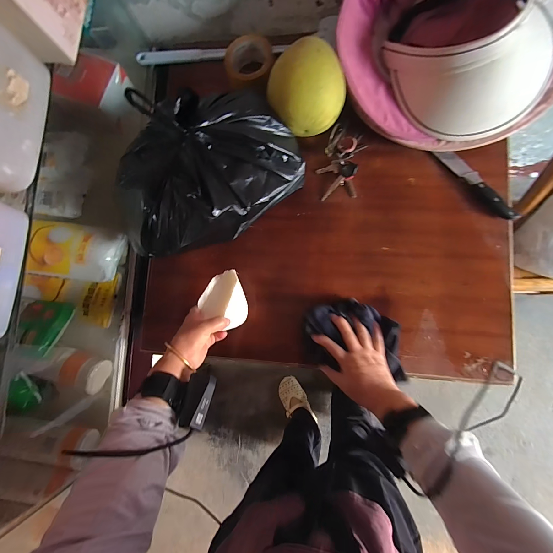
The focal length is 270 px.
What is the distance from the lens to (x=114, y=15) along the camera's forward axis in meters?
0.593

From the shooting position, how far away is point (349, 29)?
46.3cm

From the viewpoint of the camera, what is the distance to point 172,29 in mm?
653

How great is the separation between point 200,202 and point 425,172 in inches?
16.57

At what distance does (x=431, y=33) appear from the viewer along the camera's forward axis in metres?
0.487

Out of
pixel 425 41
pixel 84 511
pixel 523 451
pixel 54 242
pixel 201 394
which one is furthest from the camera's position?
pixel 523 451

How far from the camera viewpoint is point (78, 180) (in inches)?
23.30

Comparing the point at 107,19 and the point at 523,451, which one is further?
the point at 523,451

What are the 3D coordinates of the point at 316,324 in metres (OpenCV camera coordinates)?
(0.072, 0.086, 0.483)

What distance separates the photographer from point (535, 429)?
1.007 m

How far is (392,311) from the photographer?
0.499 meters

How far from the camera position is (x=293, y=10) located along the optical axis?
59.4 cm

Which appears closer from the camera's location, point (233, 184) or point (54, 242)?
point (233, 184)

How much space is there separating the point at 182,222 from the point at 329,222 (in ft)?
0.892

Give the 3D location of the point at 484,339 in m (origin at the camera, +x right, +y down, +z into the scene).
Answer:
(0.364, 0.111, 0.473)

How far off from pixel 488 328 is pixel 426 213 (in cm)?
23.0

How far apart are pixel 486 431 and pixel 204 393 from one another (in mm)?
1208

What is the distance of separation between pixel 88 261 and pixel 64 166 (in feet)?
0.700

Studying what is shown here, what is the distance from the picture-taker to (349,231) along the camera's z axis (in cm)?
52.0

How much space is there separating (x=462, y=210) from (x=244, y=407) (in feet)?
3.561

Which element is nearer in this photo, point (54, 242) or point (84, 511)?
point (84, 511)

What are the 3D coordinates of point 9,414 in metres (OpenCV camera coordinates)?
(-0.528, 0.273, 0.535)

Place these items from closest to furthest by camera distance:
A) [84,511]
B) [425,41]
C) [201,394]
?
[84,511] → [201,394] → [425,41]
